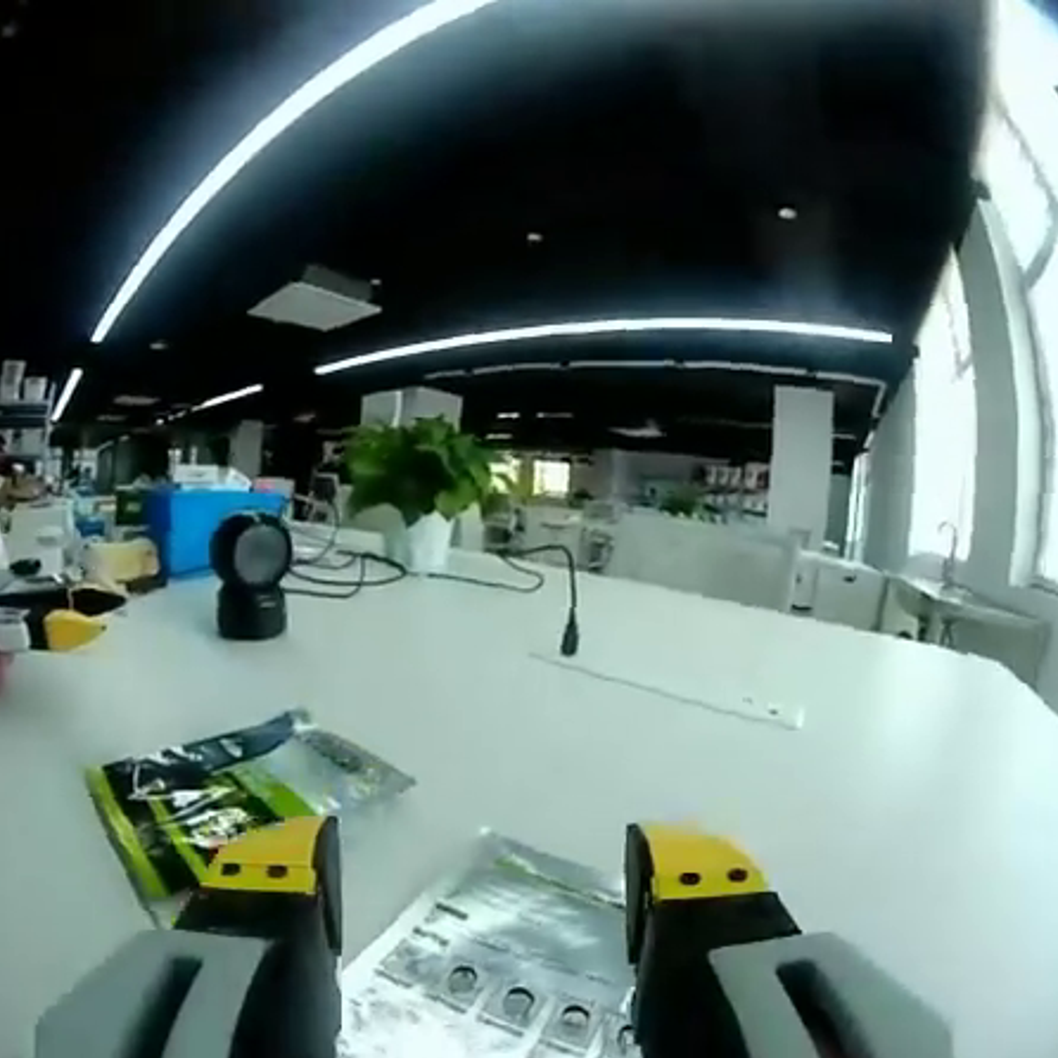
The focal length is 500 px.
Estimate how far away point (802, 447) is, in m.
4.46
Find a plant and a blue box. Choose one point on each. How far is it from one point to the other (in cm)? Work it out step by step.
Plant: pixel (418, 468), depth: about 92.4 cm
Blue box: pixel (186, 515), depth: about 68.6 cm
Offset in the image plane: about 36.5 cm
Depth offset = 92.4 - 68.6 = 23.8 cm
Total distance = sqrt(offset in the image plane^2 + depth offset^2) = sqrt(36.5^2 + 23.8^2) = 43.6 cm
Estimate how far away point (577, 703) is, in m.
0.42
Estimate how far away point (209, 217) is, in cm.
228.5
